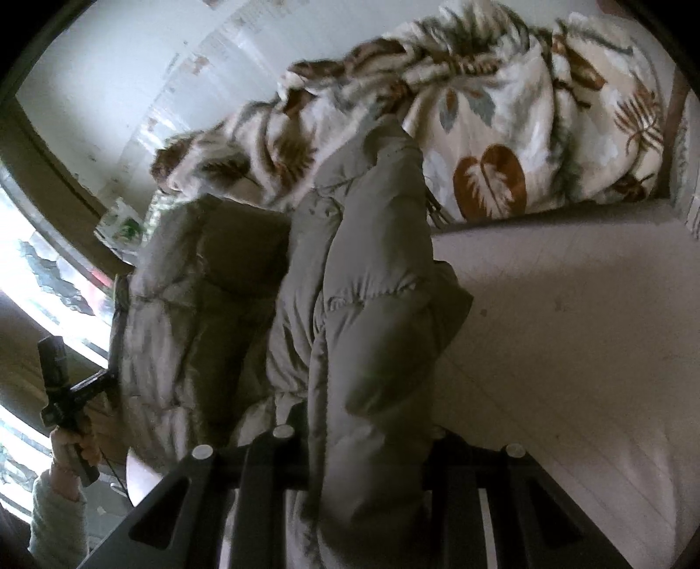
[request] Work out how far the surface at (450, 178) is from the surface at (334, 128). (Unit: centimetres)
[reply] 22.5
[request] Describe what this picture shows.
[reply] A gripper with black jaws is at a dark grey-green puffy garment on a light-coloured surface, with a bunched-up leaf-print blanket behind it and a hand holding a black device at the left.
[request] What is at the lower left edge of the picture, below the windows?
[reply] A hand holding a black device
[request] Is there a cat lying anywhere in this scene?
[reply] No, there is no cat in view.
